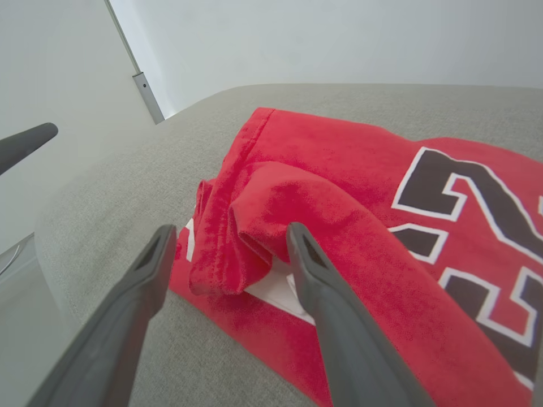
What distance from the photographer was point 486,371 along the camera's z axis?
94 mm

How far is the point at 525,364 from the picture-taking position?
0.100 m

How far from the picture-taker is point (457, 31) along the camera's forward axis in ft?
1.578

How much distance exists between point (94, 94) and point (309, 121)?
1.054 m

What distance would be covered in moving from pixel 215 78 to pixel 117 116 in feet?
1.525

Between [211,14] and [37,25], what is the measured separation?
22.43 inches

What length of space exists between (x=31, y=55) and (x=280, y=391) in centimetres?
117.2

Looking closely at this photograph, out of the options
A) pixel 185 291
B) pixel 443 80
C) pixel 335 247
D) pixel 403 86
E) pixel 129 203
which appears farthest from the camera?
pixel 443 80

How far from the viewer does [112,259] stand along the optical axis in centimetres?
24.4

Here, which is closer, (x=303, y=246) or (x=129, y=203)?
(x=303, y=246)

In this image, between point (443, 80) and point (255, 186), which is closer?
point (255, 186)

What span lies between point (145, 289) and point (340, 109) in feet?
1.053

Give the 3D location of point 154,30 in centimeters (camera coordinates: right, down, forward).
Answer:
(-39.3, -58.4, 93.0)

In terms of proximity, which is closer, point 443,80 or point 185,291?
point 185,291

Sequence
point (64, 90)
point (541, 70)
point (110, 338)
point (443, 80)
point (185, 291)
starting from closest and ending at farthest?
point (110, 338), point (185, 291), point (541, 70), point (443, 80), point (64, 90)

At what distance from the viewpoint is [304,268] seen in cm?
8.8

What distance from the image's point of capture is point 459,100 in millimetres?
303

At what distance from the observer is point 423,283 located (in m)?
0.114

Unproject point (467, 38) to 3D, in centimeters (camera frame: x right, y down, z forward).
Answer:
(30.7, -25.9, 47.7)

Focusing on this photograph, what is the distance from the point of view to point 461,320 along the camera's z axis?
0.342 feet

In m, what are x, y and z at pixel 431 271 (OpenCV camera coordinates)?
(0.069, 0.029, 0.125)

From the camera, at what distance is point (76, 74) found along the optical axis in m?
0.916

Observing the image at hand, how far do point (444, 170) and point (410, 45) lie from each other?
0.482 metres
